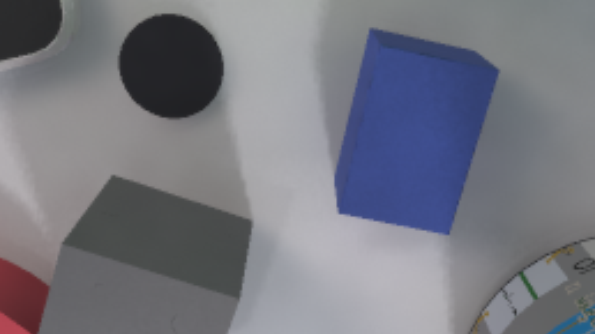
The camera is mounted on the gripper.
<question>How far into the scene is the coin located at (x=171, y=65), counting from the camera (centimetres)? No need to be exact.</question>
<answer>About 16 centimetres</answer>
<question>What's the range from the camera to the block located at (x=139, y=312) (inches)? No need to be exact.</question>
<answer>About 5 inches</answer>
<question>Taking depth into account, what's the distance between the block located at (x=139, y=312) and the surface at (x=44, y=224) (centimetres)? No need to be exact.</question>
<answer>About 5 centimetres</answer>
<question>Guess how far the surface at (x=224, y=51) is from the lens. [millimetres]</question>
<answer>About 161 millimetres</answer>
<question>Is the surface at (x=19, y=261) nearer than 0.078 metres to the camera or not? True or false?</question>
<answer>False</answer>
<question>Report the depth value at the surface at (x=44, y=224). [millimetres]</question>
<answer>About 174 millimetres</answer>
